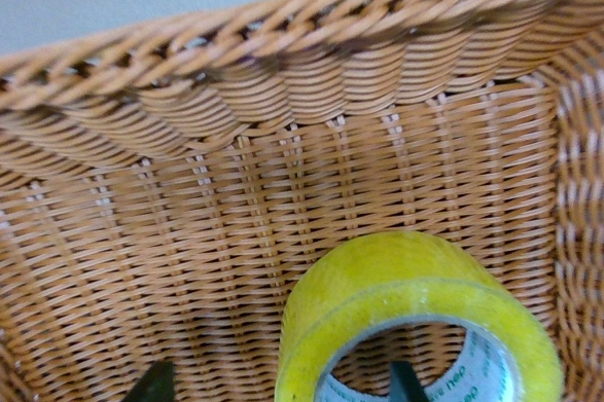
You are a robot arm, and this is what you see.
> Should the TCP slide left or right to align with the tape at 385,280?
right
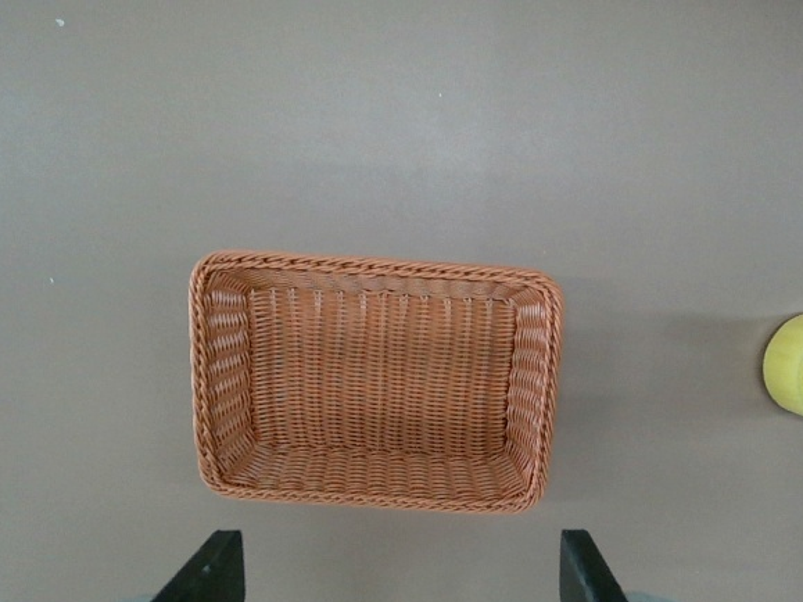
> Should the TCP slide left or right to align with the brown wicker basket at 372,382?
left
